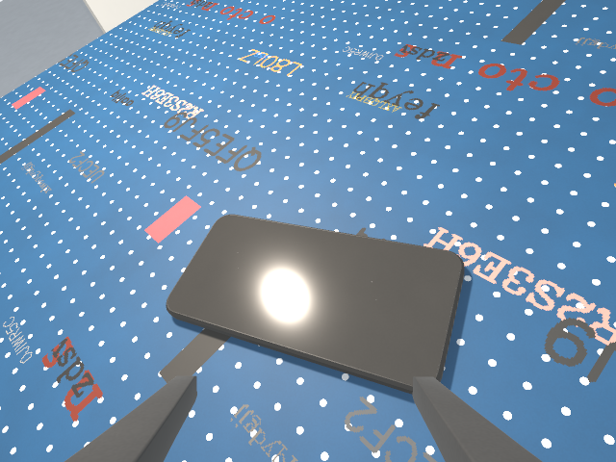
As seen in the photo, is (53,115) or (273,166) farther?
(53,115)

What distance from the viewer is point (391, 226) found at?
0.25 meters

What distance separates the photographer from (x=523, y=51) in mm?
316

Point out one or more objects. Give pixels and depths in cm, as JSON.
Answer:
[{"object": "phone", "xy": [325, 297], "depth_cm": 21.8}]

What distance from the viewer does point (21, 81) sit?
229.4cm

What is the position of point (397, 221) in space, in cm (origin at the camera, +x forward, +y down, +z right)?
(24.7, -0.5, 5.3)

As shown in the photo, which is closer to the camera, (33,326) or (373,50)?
(33,326)

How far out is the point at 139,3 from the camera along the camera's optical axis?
5.688 feet

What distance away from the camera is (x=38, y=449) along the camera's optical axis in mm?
214

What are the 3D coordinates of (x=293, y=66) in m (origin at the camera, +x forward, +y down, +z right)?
(0.387, -0.153, -0.014)

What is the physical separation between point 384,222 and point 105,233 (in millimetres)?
204

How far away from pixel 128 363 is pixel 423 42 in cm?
33.3

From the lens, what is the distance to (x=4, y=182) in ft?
1.28

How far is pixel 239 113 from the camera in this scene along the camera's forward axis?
0.36 meters

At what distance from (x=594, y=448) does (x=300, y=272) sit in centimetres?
14.7

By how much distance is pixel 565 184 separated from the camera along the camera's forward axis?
0.766ft

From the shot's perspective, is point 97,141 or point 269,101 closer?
point 269,101

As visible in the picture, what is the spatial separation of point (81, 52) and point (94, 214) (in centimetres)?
33.8
